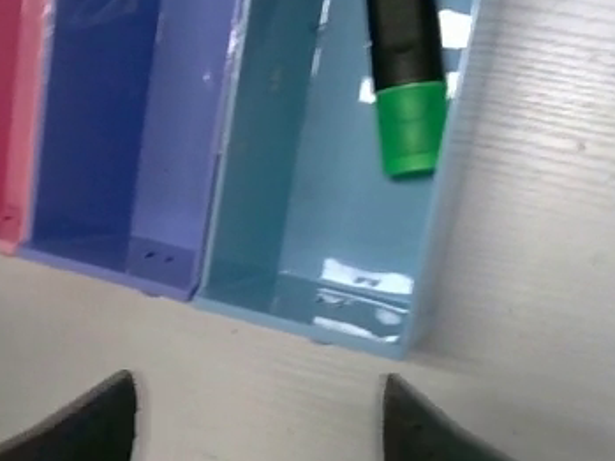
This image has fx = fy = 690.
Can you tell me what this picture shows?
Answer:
Seen from above, a row of red, purple-blue and light blue bins sits on a pale surface, with a black and green cylindrical object at the light blue one and two dark, blurry gripper tips at the bottom edge.
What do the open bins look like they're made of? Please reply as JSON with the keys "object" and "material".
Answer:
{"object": "bins", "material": "plastic"}
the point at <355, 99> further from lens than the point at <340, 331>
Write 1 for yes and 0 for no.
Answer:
1
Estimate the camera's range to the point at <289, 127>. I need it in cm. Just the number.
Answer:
28.3
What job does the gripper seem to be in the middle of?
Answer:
Possibly sorting items into coloured bins
